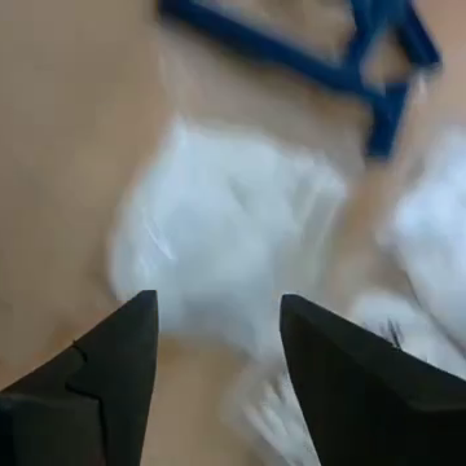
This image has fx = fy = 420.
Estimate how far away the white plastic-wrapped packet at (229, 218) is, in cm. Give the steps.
Real size ≈ 8.3 cm
Edges: (193, 338), (255, 132)
Apparent size = √((255 − 193)² + (338 − 132)²) = 215 px
Depth = focal length × real size / apparent size = 420 × 8.3 / 215 = 16.2 cm
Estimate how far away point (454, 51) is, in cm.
20.4
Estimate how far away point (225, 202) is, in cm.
15.3
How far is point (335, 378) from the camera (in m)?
0.08
